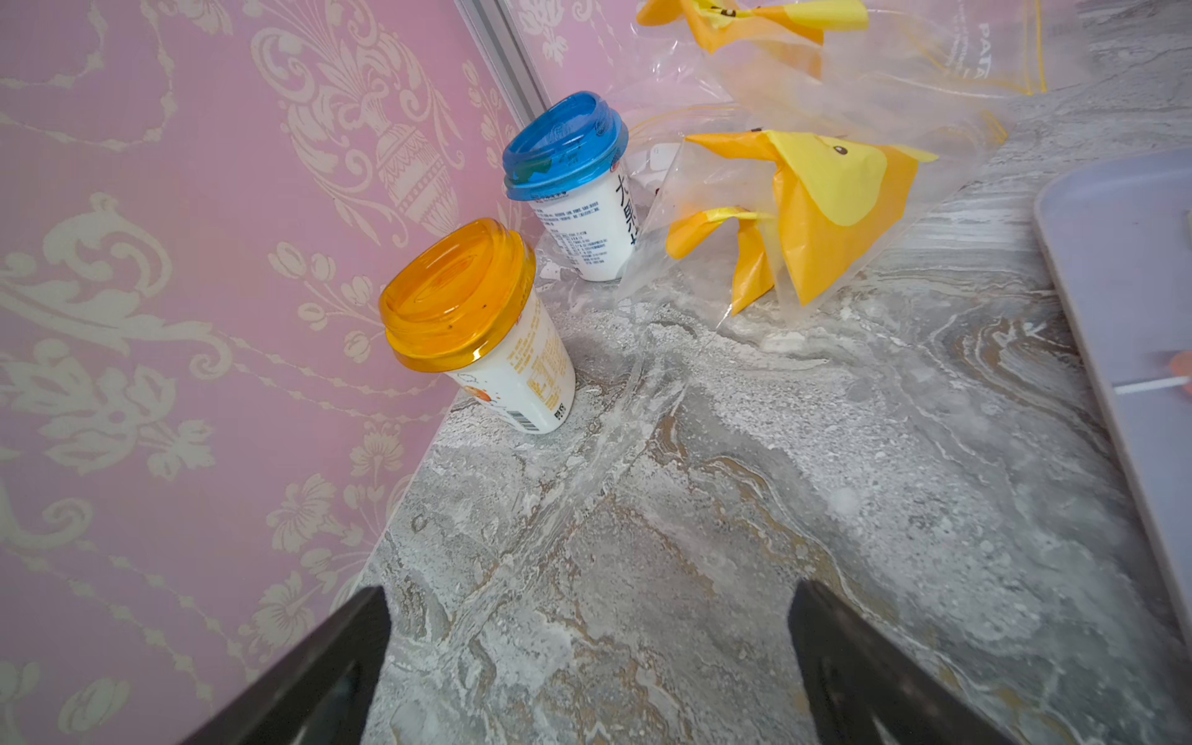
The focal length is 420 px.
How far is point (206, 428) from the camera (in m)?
0.263
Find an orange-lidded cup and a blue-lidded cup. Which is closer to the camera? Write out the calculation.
Orange-lidded cup: at (469, 324), depth ≈ 20.3 cm
Blue-lidded cup: at (565, 172), depth ≈ 27.7 cm
Comparison: 20.3 < 27.7
Closer: orange-lidded cup
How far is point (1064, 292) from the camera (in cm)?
18.3
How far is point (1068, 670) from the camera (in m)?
0.128
